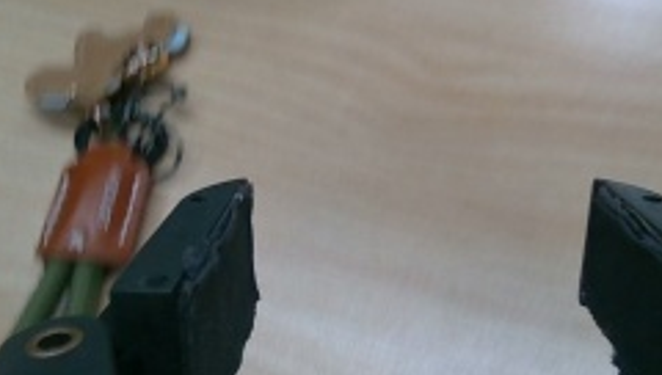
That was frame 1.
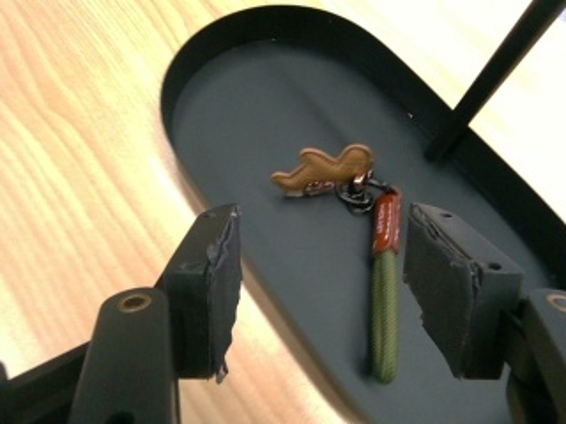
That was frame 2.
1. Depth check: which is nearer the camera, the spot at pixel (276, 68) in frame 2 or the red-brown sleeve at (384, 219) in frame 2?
The red-brown sleeve at (384, 219) in frame 2 is closer.
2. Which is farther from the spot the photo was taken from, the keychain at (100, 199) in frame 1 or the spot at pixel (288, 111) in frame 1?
The spot at pixel (288, 111) in frame 1 is further.
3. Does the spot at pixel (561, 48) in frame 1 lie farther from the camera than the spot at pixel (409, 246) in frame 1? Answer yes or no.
Yes
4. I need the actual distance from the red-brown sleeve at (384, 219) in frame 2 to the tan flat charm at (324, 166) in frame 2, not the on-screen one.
About 0.045 meters, straight-line.
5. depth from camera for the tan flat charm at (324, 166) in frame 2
It's 0.212 meters away.
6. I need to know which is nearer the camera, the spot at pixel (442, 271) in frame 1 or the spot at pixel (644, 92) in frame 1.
The spot at pixel (442, 271) in frame 1 is closest.
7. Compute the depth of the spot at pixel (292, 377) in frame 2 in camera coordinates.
Depth: 0.199 meters.
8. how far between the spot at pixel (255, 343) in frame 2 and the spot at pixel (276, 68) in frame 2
About 0.188 meters.
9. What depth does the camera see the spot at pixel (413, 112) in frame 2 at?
0.263 meters, roughly.
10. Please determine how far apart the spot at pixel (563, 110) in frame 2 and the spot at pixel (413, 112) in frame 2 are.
The distance is about 0.121 meters.
